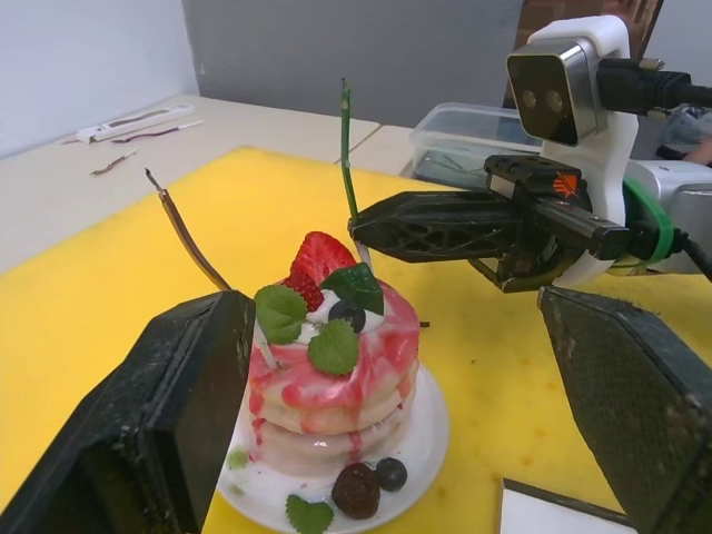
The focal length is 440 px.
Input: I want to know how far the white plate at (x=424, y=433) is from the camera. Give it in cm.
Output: It's 19.8 cm away.
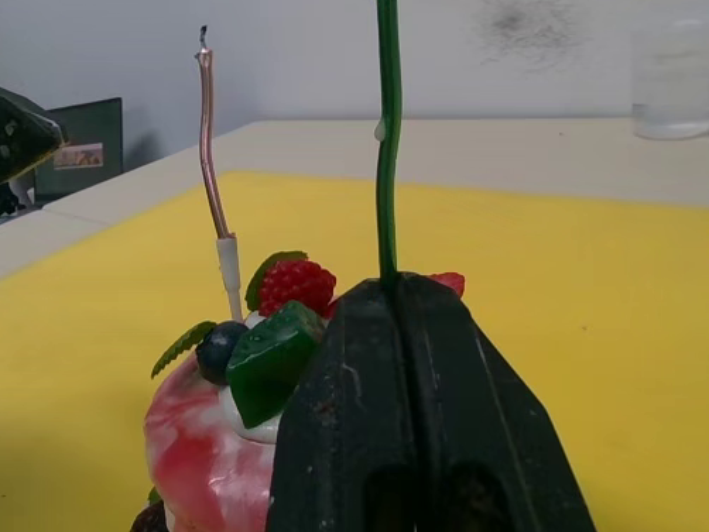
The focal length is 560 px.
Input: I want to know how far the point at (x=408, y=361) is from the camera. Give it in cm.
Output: It's 7.2 cm away.
